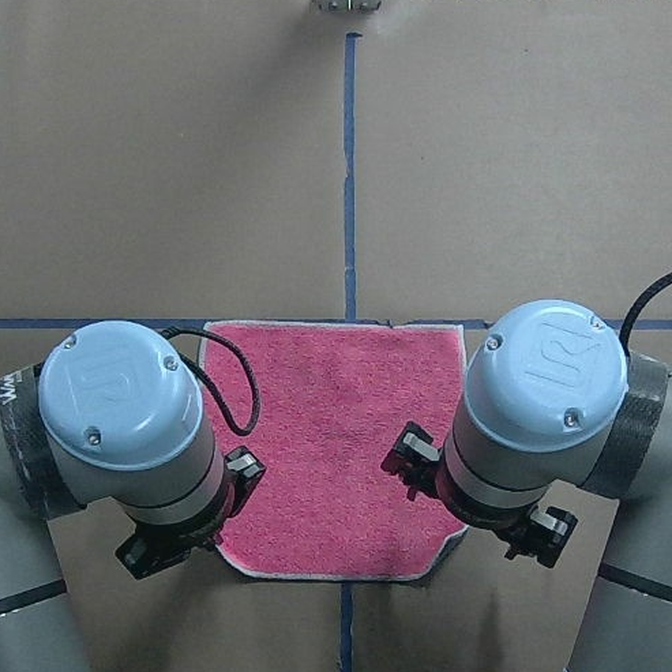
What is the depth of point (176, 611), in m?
0.801
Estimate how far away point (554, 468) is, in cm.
51.0
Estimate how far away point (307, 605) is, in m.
0.800
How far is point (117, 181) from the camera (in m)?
0.946
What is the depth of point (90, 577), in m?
0.815
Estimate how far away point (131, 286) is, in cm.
90.8
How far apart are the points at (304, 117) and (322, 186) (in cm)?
8.6
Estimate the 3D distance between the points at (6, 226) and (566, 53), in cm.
60.7
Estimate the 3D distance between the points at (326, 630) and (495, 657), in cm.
14.2
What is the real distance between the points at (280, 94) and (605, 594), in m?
0.687
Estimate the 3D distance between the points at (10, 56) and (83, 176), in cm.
16.7
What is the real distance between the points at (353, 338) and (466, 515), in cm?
29.6
